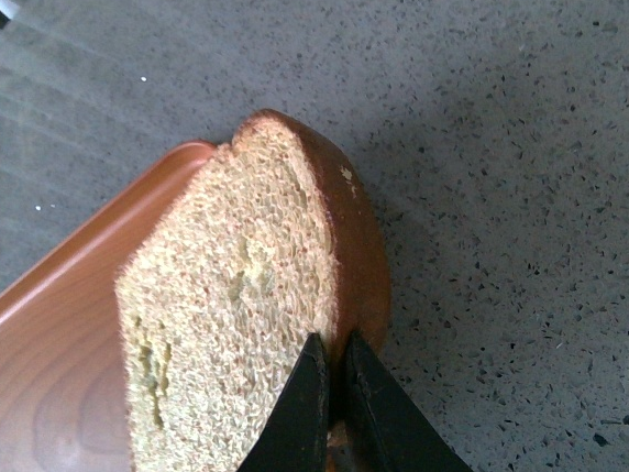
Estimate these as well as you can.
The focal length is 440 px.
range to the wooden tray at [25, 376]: 258 mm
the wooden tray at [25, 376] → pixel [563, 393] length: 284 mm
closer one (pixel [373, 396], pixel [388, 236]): Pixel [373, 396]
